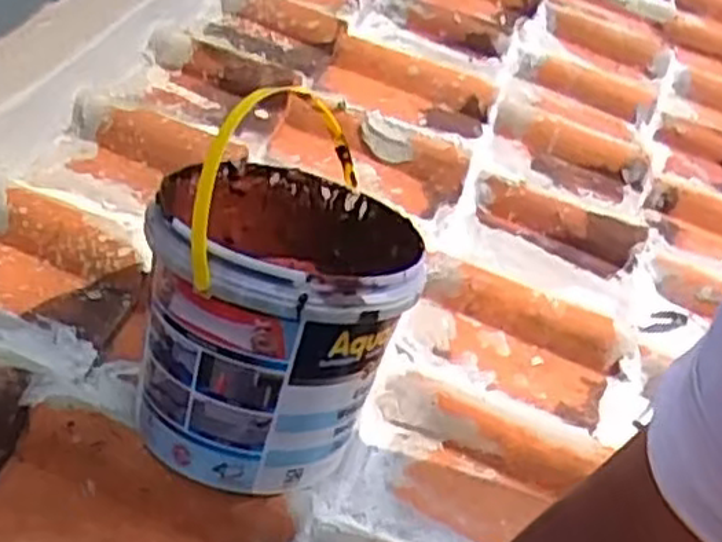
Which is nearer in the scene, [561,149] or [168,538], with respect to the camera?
[168,538]

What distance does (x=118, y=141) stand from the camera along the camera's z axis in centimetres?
95.9

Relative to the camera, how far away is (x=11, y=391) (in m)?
0.676

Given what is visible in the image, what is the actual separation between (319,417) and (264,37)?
0.739 m

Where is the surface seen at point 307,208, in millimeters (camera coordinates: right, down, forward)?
(-46, -54, 768)

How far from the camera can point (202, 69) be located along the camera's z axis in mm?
1094

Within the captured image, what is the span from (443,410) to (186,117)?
0.479m

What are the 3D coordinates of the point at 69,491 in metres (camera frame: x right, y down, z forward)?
(-0.219, 0.166, 0.671)

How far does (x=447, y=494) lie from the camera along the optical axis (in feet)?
2.544

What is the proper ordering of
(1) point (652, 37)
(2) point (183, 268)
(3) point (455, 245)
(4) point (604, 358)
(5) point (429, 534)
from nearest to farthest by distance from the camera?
(2) point (183, 268)
(5) point (429, 534)
(4) point (604, 358)
(3) point (455, 245)
(1) point (652, 37)

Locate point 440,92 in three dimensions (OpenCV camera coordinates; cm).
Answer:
(11.4, -25.4, 126.4)

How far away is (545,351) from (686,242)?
360mm

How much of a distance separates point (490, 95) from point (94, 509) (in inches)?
33.55

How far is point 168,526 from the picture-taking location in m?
0.666

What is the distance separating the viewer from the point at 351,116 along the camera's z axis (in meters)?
1.130

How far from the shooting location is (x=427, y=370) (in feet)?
2.843

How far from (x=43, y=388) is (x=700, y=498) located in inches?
20.94

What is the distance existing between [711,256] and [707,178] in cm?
24.1

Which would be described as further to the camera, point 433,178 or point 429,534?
point 433,178

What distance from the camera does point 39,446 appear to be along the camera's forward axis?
67.6cm

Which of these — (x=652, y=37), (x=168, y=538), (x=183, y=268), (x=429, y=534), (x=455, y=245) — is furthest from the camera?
(x=652, y=37)

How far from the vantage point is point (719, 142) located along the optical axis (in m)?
1.407

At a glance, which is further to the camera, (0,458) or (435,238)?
(435,238)
